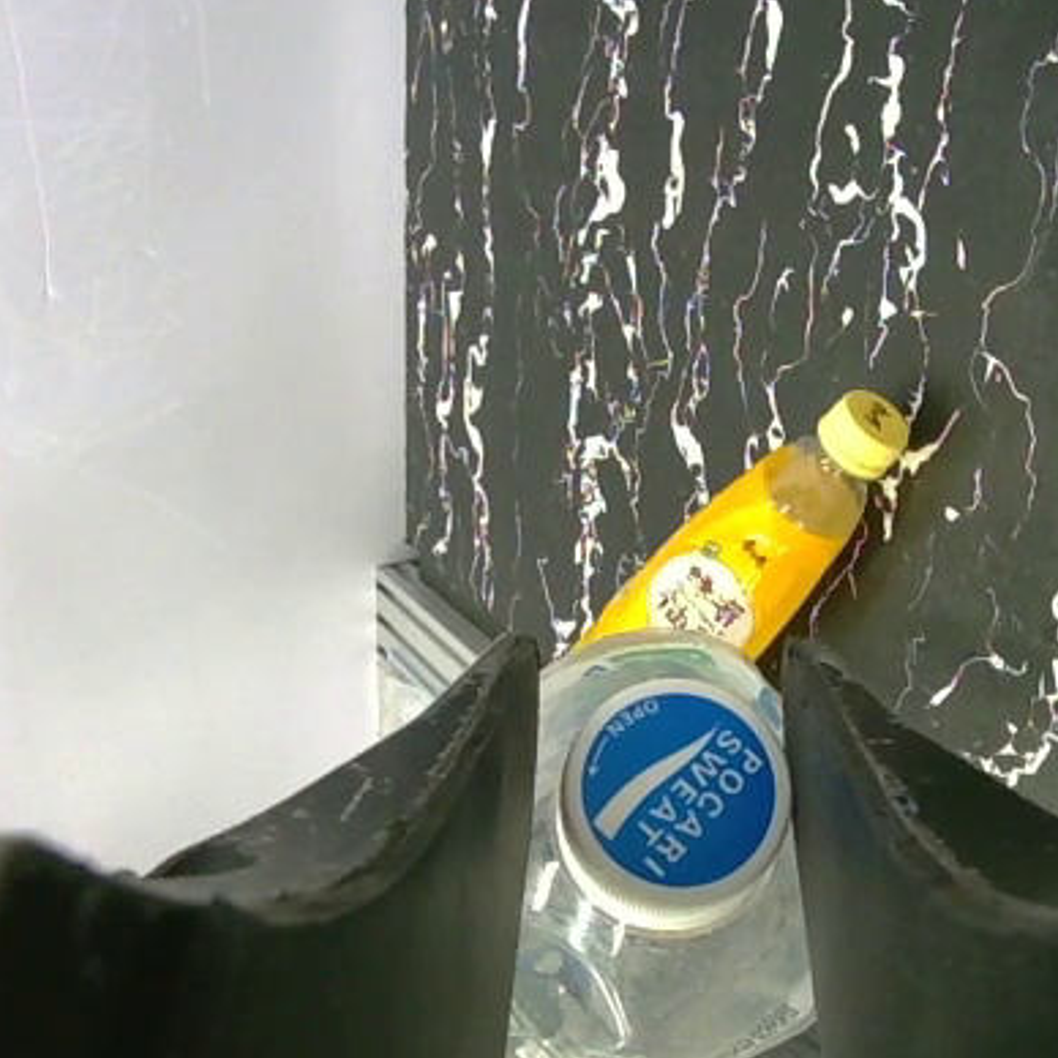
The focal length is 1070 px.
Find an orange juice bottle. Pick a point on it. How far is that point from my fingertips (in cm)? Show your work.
Where the fingertips would meet: at (666, 663), depth ≈ 14.9 cm
Orange juice bottle: at (743, 565), depth ≈ 42.5 cm
Ahead = object depth − fingertip depth = 42.5 − 14.9 = 27.6 cm
Right of the fingertips ≈ 2.7 cm
Down from the fingertips ≈ -0.3 cm
Straight-line distance = √(ahead² + right² + down²) = √(27.6² + 2.7² + (-0.3)²) = 27.7 cm
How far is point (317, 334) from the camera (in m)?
0.761
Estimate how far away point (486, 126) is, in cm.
62.3
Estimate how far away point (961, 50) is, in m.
0.368
